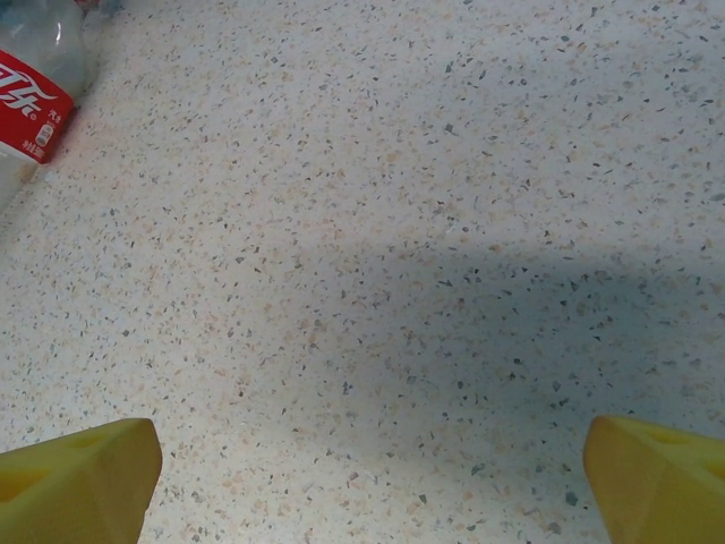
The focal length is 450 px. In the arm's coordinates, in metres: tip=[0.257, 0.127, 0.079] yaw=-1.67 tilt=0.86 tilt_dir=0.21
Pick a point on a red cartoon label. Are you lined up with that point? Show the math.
Red cartoon label: pixel (36, 108)
Spot straight below the gripper: (437, 439)
Gap right in the picture ≈ -0.216 m
Gap up in the picture ≈ 0.183 m
Picture right, in the arm's axes = (cos(yaw), sin(yaw)) = (cos(-1.67), sin(-1.67)) = (-0.099, -0.995)
Picture up, in the arm's axes = (-sin(yaw), cos(yaw)) = (0.995, -0.099)
Move = gap right × picture right + gap up × picture up = -0.216 × (-0.099, -0.995) + 0.183 × (0.995, -0.099) = (0.203, 0.197) m
Target = tip + move = (0.257, 0.127) + (0.203, 0.197) = (0.460, 0.324) m
Length of the move = √(0.203² + 0.197²) = 0.283 m
Lined up (within 0.02 m)? 0.283 ≥ 0.02, so no
